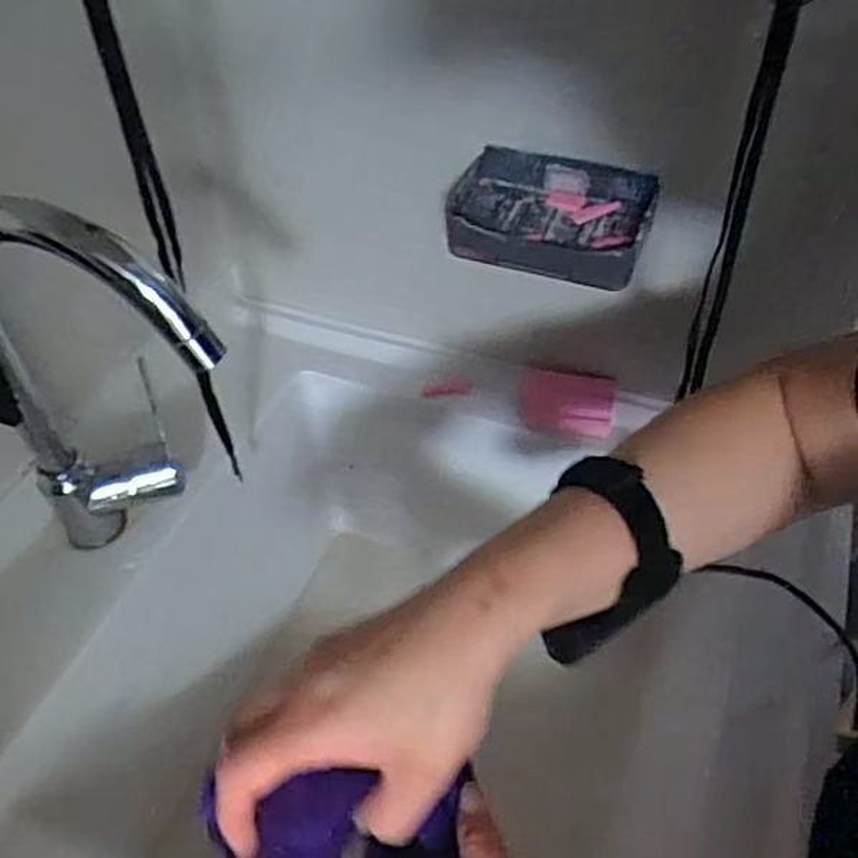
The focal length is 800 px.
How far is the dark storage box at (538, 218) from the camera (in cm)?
56.5
